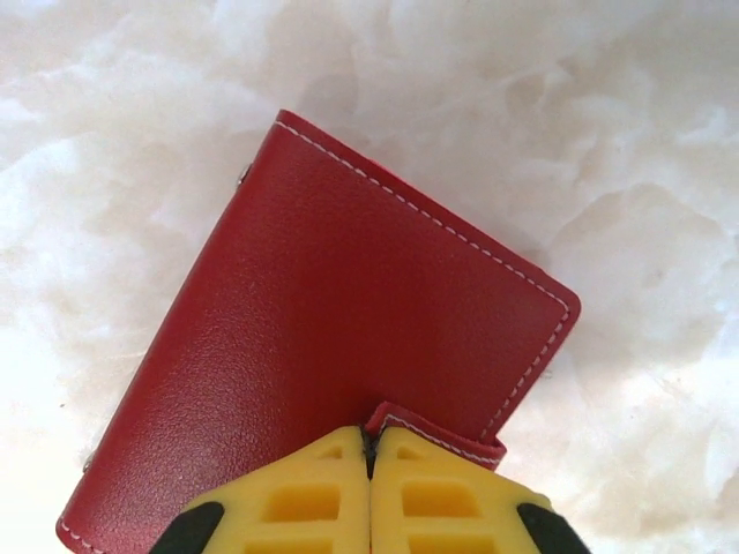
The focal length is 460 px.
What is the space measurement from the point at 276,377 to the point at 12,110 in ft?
0.266

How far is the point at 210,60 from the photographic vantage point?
0.320ft

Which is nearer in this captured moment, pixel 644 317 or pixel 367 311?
pixel 367 311

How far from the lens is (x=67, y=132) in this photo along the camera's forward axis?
9.8cm

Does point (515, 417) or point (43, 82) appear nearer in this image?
point (43, 82)

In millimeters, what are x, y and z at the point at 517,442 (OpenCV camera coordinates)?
(39, 42, 119)

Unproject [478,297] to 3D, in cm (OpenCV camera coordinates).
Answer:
(2.2, 0.3, 9.2)

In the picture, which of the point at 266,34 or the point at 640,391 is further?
the point at 640,391

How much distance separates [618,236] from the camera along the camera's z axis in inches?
4.36

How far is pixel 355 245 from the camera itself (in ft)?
0.293

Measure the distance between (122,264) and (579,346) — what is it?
0.371 ft

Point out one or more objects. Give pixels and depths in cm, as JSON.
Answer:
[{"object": "red card holder", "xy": [334, 335], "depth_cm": 9.2}]

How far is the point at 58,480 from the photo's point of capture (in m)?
0.113

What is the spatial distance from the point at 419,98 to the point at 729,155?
0.077 m

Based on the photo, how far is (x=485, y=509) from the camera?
2.44 inches

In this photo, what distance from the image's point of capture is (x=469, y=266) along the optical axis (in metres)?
0.091

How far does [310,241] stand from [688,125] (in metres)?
0.094

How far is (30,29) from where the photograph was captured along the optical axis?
9.4 centimetres
